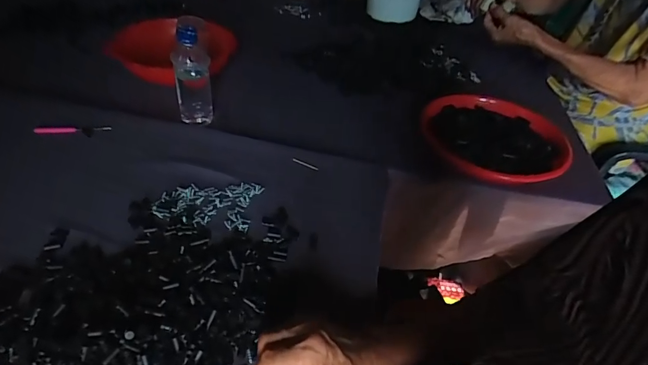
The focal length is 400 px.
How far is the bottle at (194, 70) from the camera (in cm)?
67.9
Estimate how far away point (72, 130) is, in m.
0.650
